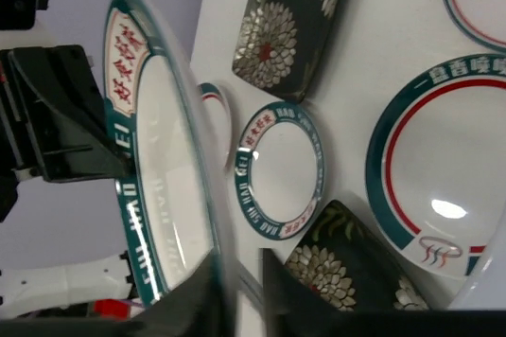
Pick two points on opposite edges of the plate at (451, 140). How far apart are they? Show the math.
Real span ≈ 19.9 cm
Edges: (402, 254), (490, 54)
Apparent span = sqrt((490 - 402)^2 + (254 - 54)^2) = 219 px
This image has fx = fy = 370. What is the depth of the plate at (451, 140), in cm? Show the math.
Depth = focal length * real span / apparent span = 370 * 19.9 / 219 = 33.6 cm
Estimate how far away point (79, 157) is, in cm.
27.4
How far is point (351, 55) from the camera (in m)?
0.452
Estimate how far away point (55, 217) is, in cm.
85.1
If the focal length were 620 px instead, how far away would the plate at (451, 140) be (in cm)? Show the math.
Depth = focal length * real span / apparent span = 620 * 19.9 / 219 = 56.3 cm
